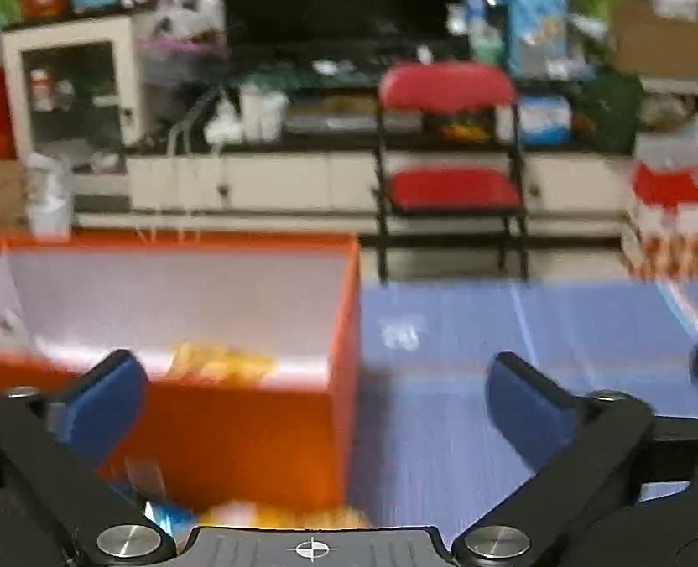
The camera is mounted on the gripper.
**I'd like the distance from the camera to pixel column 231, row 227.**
167.5 cm

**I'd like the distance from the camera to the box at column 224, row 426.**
28.0 cm

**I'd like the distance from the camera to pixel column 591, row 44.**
168.0 cm

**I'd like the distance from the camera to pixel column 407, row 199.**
125.6 cm

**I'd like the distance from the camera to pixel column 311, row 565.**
5.8 cm

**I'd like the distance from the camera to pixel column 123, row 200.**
174.7 cm

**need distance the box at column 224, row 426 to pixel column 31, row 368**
10.1 cm

